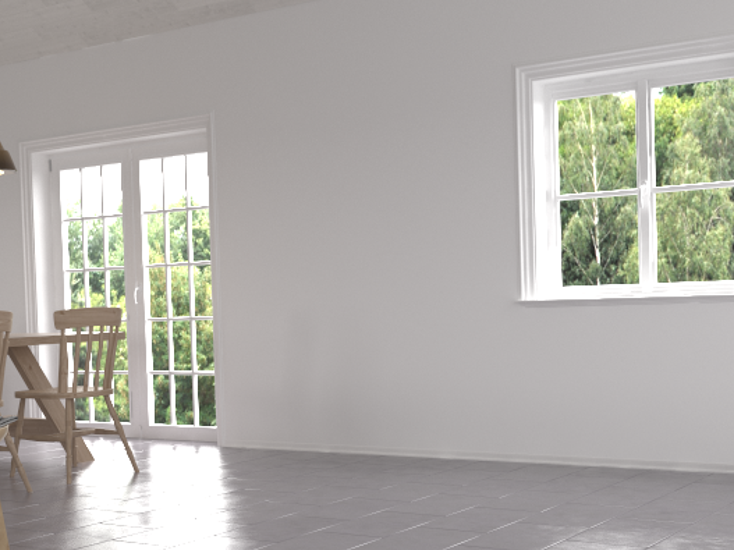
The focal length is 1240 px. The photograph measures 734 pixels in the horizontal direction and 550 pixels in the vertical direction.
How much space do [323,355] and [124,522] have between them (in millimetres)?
2442

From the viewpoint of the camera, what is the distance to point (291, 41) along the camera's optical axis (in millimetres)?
7379

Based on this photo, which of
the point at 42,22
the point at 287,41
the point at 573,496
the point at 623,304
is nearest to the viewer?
the point at 573,496

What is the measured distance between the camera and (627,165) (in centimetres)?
655

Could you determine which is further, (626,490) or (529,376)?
(529,376)

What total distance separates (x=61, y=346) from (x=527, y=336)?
2436 mm

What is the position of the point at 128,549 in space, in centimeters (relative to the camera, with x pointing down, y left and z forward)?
(101, 88, 445)

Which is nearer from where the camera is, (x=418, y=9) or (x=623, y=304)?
(x=623, y=304)

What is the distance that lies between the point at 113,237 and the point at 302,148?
5.89 feet

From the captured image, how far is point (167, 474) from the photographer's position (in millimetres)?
6447

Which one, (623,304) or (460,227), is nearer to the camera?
(623,304)

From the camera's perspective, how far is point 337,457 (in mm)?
6992

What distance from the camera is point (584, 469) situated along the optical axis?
6285 mm

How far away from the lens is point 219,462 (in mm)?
6858

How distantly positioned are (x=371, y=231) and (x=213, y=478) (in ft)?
5.69

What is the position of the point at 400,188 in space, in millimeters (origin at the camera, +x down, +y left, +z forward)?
(-480, -182, 7001)

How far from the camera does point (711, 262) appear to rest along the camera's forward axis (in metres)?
6.34

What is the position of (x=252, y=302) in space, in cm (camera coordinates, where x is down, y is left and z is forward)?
(17, 70, 753)

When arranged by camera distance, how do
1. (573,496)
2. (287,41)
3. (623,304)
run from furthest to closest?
(287,41) → (623,304) → (573,496)

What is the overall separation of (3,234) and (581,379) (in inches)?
172

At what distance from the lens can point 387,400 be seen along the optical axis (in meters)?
7.04

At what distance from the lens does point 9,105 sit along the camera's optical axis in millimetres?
8626

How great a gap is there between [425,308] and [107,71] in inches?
111
